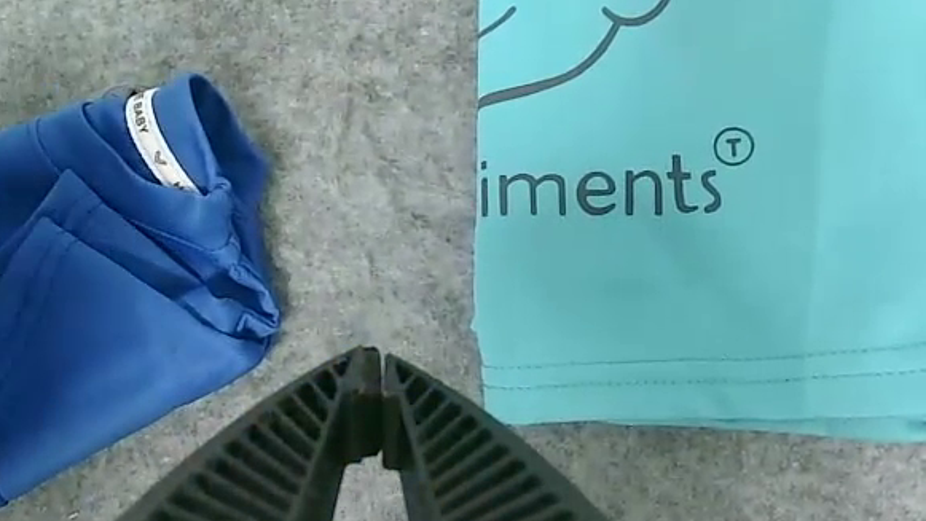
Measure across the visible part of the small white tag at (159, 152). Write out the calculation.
Actual size ≈ 3.6 cm
Endpoints: (135, 94), (174, 186)
Size in the image = sqrt((174 - 135)^2 + (186 - 94)^2) = 100 px
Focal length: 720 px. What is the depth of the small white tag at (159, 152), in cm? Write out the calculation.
Depth = focal length * actual size / size in the image = 720 * 3.6 / 100 = 25.9 cm
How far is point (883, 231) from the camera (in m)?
0.194
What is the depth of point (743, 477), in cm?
25.1
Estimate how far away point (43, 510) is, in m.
0.263
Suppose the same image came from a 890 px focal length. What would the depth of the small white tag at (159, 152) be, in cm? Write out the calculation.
Depth = focal length * actual size / size in the image = 890 * 3.6 / 100 = 32.0 cm
